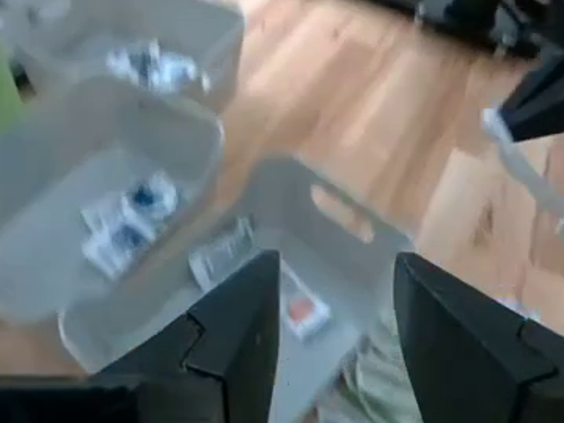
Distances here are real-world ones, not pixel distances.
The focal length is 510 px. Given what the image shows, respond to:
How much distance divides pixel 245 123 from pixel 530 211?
28.2cm

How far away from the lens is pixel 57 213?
0.416 metres

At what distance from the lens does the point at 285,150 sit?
486 millimetres

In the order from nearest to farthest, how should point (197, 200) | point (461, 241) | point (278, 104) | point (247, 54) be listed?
point (197, 200)
point (461, 241)
point (278, 104)
point (247, 54)

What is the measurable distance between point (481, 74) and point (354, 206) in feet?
1.099

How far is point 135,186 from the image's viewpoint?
435 millimetres

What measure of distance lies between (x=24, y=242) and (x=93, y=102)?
12.5 centimetres

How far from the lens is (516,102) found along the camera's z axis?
0.266 m

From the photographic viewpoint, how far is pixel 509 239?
0.440 m

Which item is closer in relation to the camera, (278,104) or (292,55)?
(278,104)

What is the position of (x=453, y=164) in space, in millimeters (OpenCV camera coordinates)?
(168, -46, 493)

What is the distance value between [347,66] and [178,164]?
0.247 meters

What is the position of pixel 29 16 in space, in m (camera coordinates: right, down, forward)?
(-0.238, -0.183, 0.474)

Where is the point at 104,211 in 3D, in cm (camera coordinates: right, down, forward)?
(-14.3, 0.0, 41.4)

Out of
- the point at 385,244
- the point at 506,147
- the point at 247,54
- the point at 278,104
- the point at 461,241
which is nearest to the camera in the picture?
the point at 506,147

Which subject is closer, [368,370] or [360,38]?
[368,370]

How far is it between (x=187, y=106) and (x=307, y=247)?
0.478 feet

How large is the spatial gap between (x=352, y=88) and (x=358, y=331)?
0.284 metres

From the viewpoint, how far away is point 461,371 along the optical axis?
0.074 m

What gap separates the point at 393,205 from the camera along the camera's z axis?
0.455 metres

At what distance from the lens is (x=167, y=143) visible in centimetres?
43.2

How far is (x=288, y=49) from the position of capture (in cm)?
58.6

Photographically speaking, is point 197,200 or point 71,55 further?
point 71,55
